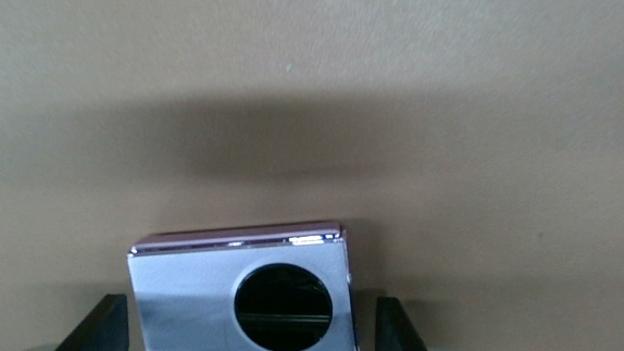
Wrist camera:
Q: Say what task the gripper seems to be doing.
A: grasping a small flat-sided object
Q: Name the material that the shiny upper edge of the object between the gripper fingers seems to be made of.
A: metal or glossy plastic
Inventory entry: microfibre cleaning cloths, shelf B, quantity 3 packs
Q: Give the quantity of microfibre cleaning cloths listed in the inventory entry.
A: 3 packs
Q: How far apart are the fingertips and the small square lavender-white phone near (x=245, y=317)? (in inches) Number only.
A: 1.2
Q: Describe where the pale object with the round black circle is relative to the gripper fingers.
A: The pale object is between the two dark gripper fingers.
